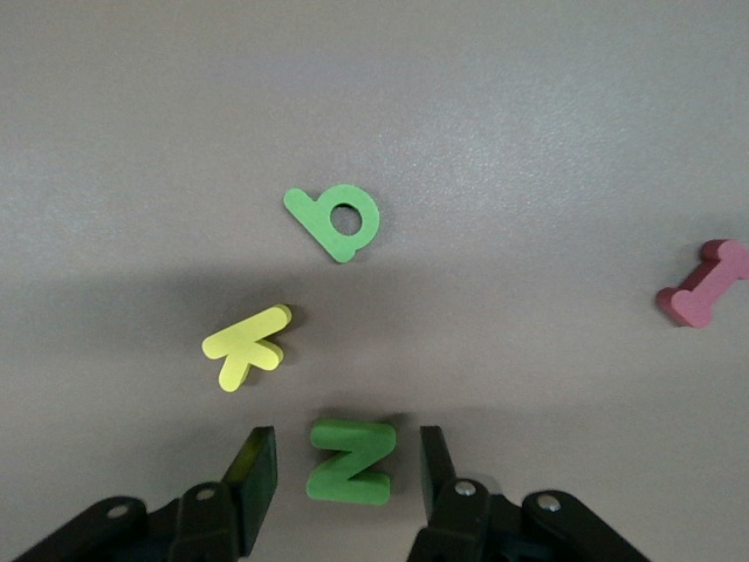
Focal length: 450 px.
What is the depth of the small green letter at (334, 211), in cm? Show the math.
Real span ≈ 2.3 cm
Edges: (310, 234), (358, 189)
Span in pixels = √((358 - 310)² + (234 - 189)²) = 66 px
Distance from the camera = focal length × real span / span in pixels = 450 × 2.3 / 66 = 15.7 cm
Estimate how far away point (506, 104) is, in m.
0.16
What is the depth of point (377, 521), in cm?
17.7
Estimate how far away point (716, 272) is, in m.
0.16
